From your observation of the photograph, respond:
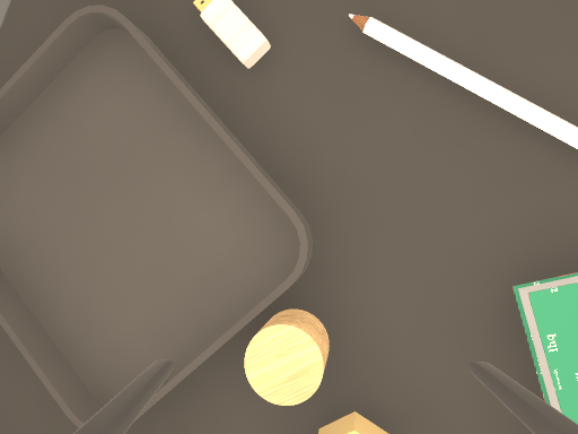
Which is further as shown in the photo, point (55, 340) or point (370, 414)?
point (55, 340)

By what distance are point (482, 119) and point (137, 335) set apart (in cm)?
22.5

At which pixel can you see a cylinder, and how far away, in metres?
(287,357), 0.191 metres

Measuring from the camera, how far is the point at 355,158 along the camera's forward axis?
0.724ft

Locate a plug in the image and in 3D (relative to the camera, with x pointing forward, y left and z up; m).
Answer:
[234,29], at (0.222, 0.030, 0.102)

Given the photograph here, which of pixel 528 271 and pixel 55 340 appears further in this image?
pixel 55 340

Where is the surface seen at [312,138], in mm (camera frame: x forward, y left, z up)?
(225, -13, 43)

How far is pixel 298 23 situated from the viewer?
0.23m

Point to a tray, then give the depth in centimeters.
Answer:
(129, 217), 24.0 centimeters

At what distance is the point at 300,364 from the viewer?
0.624ft

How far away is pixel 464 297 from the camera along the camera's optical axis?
0.21m

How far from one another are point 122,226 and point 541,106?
0.775 feet

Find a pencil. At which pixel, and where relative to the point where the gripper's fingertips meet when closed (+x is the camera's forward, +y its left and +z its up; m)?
(469, 79), offset (0.054, -0.078, 0.123)

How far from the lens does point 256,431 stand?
0.23m

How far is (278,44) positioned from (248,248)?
0.378 feet

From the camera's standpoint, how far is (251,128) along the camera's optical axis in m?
0.23

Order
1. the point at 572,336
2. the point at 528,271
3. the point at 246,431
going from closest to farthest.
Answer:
the point at 572,336 < the point at 528,271 < the point at 246,431

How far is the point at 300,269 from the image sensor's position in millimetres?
203

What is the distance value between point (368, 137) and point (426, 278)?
0.08 meters

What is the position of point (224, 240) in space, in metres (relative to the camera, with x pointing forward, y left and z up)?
(0.230, 0.037, -0.013)

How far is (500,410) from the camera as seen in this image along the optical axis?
207 mm
